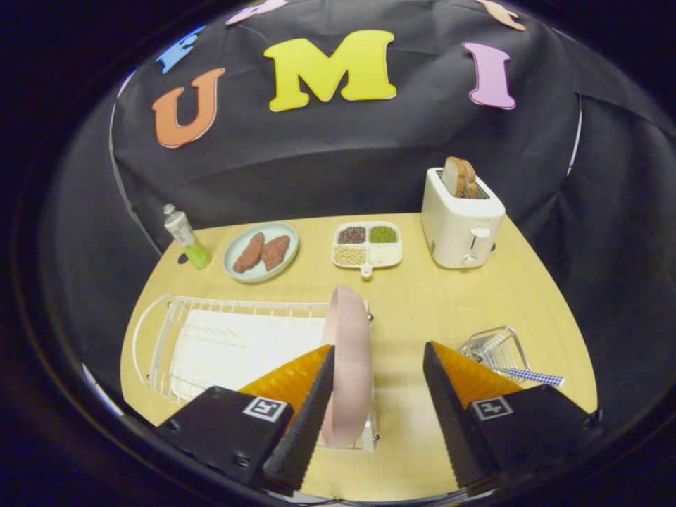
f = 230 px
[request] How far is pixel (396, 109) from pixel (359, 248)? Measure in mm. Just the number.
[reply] 444
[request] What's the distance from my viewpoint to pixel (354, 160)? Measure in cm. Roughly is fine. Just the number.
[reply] 59
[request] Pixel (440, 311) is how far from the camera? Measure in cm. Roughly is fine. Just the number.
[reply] 38
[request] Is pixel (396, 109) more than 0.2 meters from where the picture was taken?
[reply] yes
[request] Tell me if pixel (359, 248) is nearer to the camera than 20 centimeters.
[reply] no
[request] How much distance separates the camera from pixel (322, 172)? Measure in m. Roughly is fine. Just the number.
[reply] 0.63
